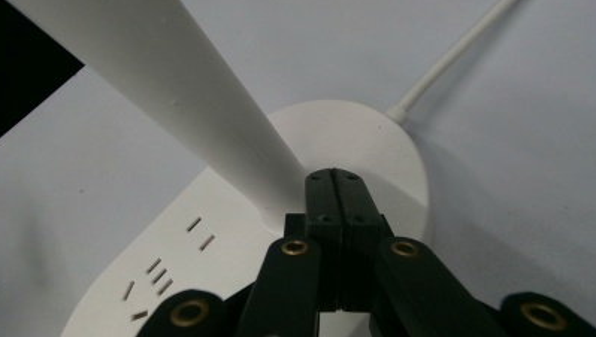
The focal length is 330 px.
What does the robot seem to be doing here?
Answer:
Reaching toward a white stand
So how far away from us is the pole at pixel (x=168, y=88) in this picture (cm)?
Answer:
6.7
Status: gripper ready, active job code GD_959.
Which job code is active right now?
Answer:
The active job code is GD_959.
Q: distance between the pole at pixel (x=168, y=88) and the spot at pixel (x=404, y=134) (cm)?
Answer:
9.0
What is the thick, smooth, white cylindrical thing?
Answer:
It is a white pole rising from a flat base.
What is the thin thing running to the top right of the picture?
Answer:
It is a white cable.
